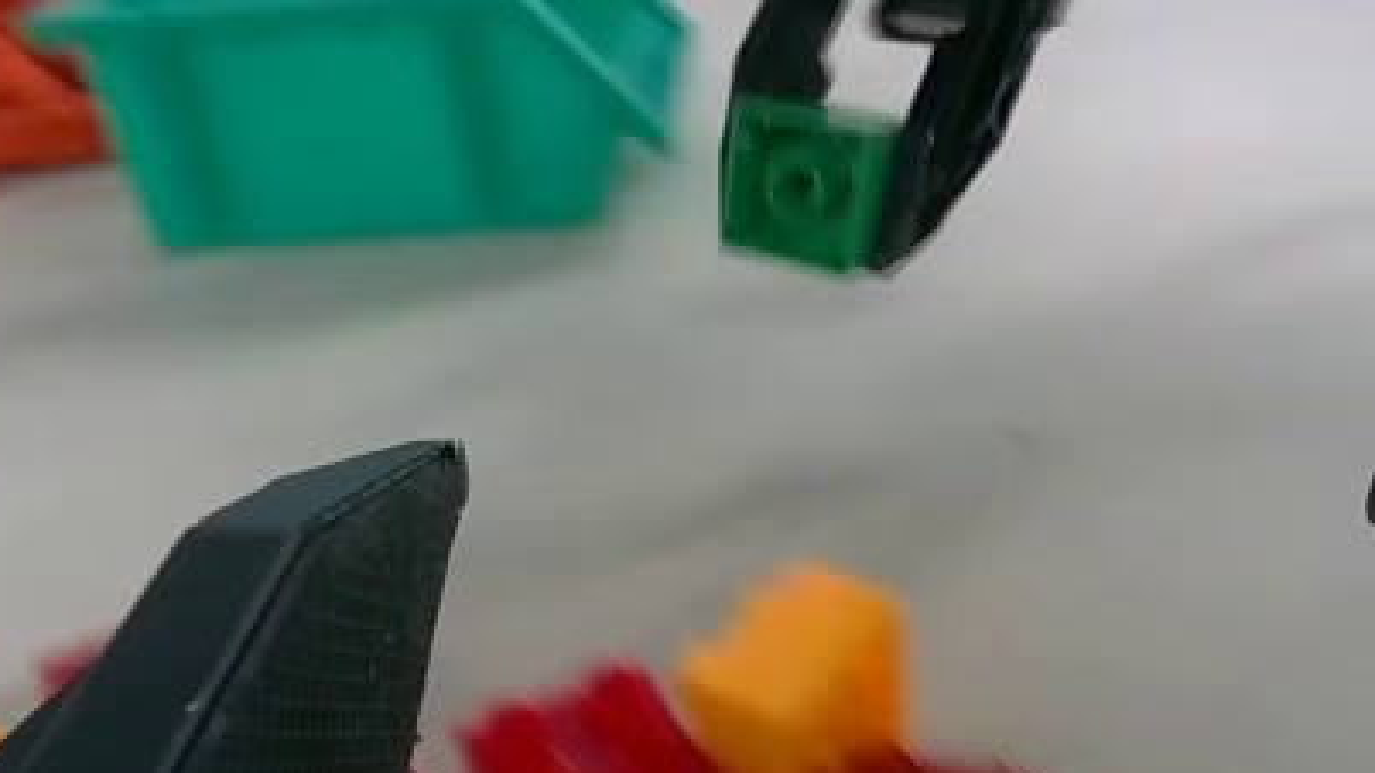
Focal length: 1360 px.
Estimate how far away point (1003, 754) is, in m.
0.22
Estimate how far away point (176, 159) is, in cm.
41.4
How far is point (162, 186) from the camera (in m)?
0.42
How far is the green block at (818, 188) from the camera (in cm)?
29.6
